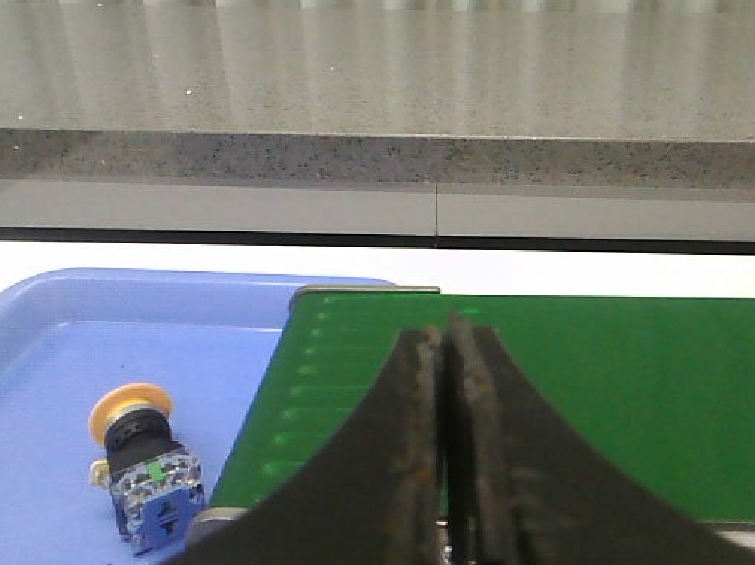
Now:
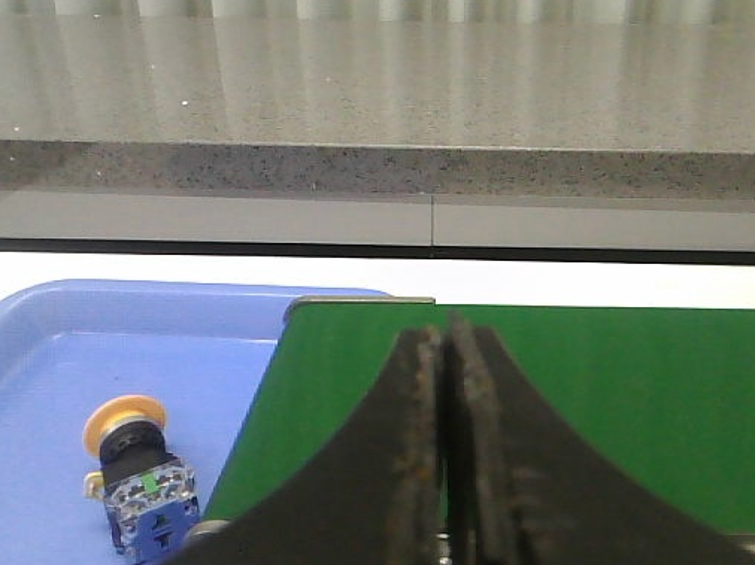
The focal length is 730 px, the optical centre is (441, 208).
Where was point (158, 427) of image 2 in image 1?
[164, 415]
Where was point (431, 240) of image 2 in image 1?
[435, 230]
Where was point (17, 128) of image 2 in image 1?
[21, 117]
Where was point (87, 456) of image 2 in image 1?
[92, 444]
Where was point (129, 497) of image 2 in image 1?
[134, 484]
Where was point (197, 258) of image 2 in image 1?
[202, 247]
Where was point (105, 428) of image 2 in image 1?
[110, 416]
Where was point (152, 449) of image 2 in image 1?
[158, 437]
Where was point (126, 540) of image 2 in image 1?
[131, 528]
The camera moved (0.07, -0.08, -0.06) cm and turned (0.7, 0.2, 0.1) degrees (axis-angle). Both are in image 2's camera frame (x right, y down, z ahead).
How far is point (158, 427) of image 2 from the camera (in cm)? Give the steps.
Same point in image 1: (164, 415)
Lens distortion: small
With the camera's turn undone = (164, 415) rotated by (-0.7, -0.2, -0.1) degrees = (160, 425)
Parallax in x = 160 - 158 = 2 px, too small to triangulate
Depth by eye ≈ 36.4 cm
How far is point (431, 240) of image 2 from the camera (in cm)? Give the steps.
Same point in image 1: (435, 230)
Lens distortion: small
With the camera's turn undone = (435, 230) rotated by (-0.7, -0.2, -0.1) degrees = (432, 239)
Parallax in x = 432 - 431 = 1 px, too small to triangulate
Depth by eye ≈ 59.2 cm
